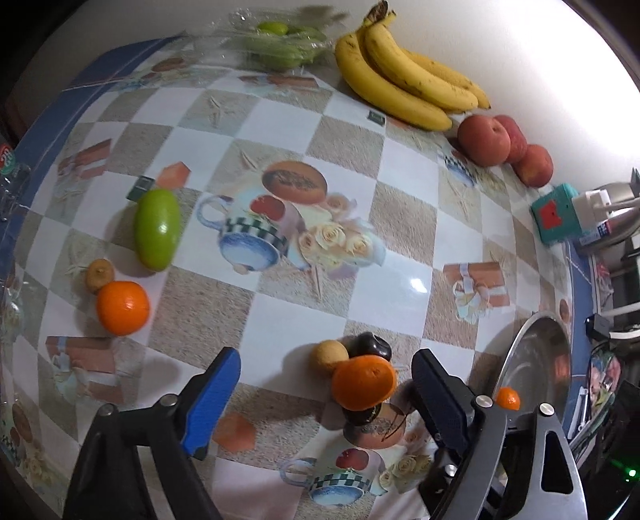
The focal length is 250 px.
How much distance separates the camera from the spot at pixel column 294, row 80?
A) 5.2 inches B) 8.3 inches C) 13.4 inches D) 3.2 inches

B

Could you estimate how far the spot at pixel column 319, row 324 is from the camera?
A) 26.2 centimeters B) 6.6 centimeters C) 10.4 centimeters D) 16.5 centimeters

D

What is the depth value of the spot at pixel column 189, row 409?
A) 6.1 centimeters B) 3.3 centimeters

A

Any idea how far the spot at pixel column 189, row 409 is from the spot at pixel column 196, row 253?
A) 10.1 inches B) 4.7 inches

B

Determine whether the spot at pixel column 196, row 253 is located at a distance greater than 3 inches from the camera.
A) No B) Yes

B

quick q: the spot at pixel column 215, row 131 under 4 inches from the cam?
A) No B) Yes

A

